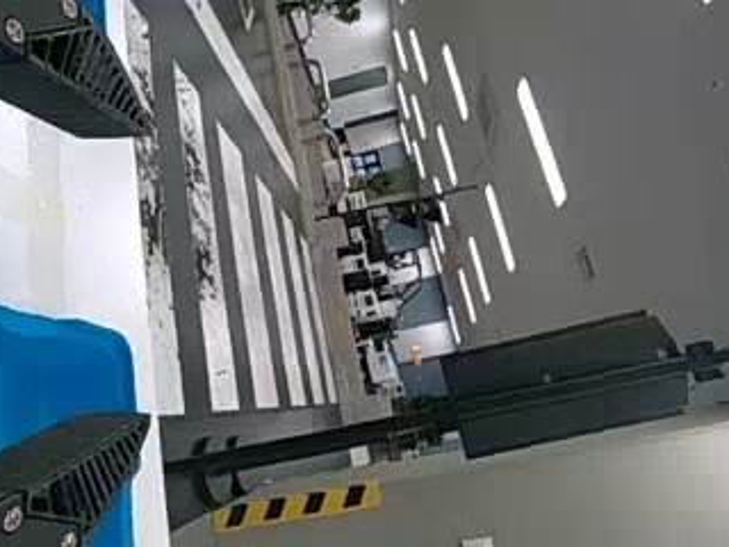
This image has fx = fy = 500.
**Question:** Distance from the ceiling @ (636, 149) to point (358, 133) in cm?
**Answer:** 620 centimeters

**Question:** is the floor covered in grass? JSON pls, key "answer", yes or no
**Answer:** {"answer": "no"}

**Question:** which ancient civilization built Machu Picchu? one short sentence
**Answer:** Machu Picchu was built by the Inca.

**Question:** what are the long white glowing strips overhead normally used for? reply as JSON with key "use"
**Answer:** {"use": "lighting the room"}

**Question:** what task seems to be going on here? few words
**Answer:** no clear task, gripper idle or being moved

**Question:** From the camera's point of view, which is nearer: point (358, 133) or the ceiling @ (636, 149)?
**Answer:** The ceiling @ (636, 149)

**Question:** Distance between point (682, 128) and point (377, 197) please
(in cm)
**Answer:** 635 centimeters

